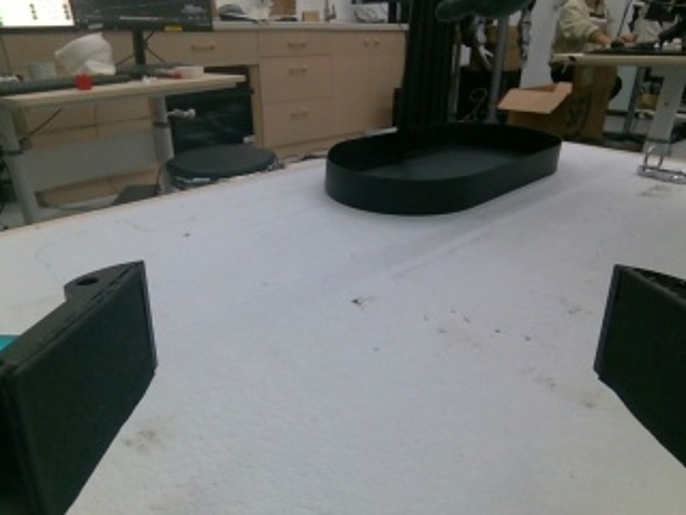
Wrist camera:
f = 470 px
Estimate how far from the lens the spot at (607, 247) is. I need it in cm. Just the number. 33
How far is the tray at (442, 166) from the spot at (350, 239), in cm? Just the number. 23
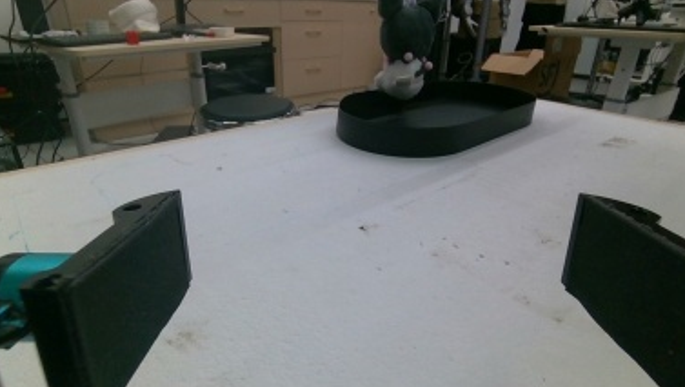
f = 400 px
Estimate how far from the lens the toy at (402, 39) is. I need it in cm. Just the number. 44
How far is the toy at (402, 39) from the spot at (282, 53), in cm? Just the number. 251
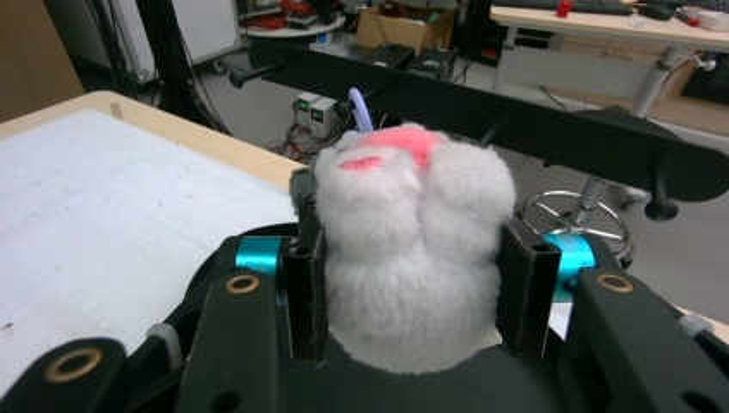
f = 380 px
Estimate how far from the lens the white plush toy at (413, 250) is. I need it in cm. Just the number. 8
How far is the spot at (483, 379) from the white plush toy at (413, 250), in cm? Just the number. 23
